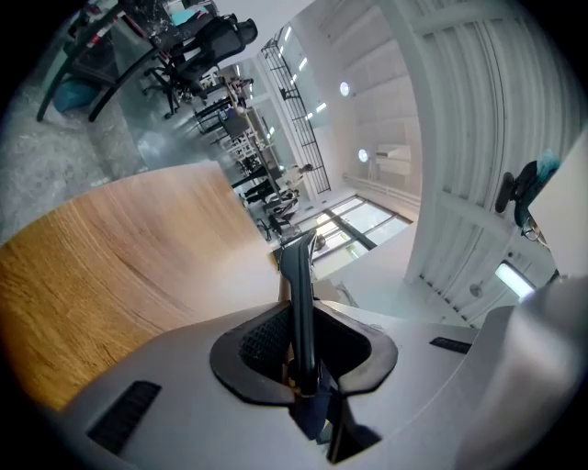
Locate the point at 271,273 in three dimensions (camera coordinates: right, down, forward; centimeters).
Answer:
(-14.1, 21.8, 72.1)

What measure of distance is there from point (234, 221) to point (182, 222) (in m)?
0.315

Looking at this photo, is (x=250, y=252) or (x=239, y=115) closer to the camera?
(x=250, y=252)

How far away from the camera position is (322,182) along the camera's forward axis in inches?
257.28

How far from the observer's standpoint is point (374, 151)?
4796mm

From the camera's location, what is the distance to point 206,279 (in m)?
0.235

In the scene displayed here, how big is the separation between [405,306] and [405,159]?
14.325ft

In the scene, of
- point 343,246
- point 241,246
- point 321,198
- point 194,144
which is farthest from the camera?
point 321,198

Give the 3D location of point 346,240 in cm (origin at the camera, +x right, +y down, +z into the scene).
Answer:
(159.8, 27.3, 439.1)

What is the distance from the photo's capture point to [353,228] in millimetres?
4632

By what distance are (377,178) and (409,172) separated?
164.1 cm

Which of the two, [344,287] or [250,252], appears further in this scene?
[344,287]

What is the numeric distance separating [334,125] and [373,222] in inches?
176.52

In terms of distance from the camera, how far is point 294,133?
501.0cm

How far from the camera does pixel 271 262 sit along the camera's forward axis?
83.2 cm

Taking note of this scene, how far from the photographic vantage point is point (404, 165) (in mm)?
3713

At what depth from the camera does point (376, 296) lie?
2.478 metres

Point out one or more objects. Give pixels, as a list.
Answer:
- calculator (299, 275)
